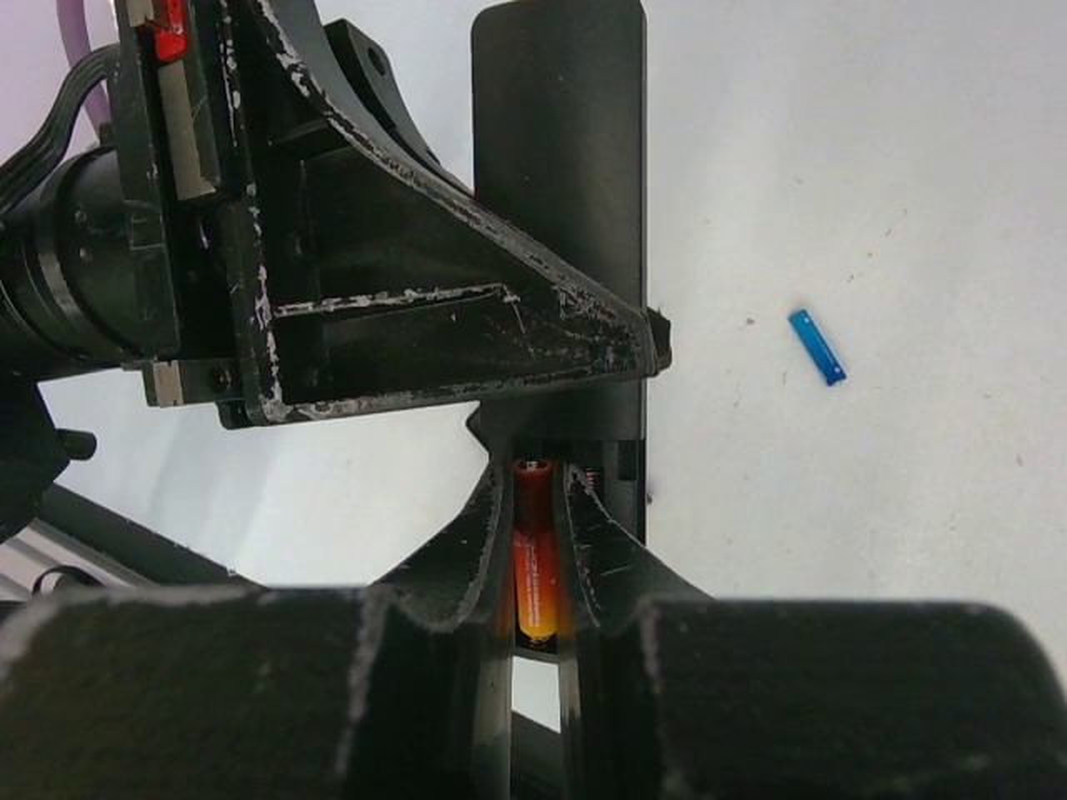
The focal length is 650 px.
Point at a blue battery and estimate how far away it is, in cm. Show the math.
Position in the image: (802, 320)
Endpoints: (795, 312), (838, 381)
Span in pixels = √((838 − 795)² + (381 − 312)²) = 81 px
Real span ≈ 4.3 cm
Depth = focal length × real span / span in pixels = 650 × 4.3 / 81 = 34.5 cm
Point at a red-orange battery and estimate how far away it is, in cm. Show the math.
Position in the image: (536, 529)
Endpoints: (535, 460), (535, 640)
Span in pixels = 640 − 460 = 180 px
Real span ≈ 3.9 cm
Depth = focal length × real span / span in pixels = 650 × 3.9 / 180 = 14.1 cm
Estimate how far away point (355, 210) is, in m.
0.15
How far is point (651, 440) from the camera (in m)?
0.37
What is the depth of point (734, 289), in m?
0.37
